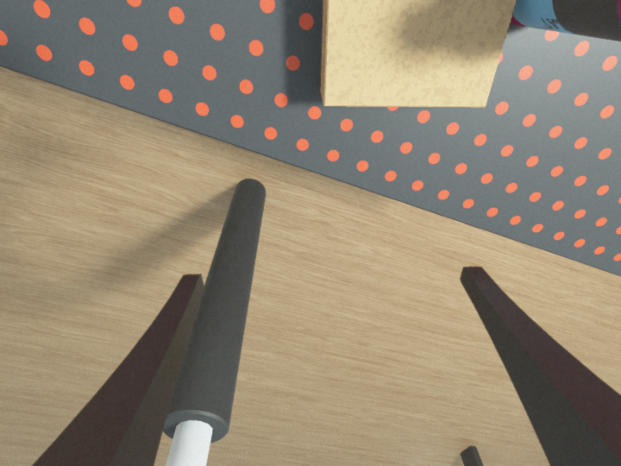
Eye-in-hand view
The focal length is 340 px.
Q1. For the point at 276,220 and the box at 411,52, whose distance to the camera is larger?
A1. The point at 276,220

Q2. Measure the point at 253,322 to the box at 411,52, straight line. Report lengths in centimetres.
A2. 124.9 cm

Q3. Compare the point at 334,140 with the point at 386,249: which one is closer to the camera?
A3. The point at 334,140

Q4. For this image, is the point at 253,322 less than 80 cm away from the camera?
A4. No

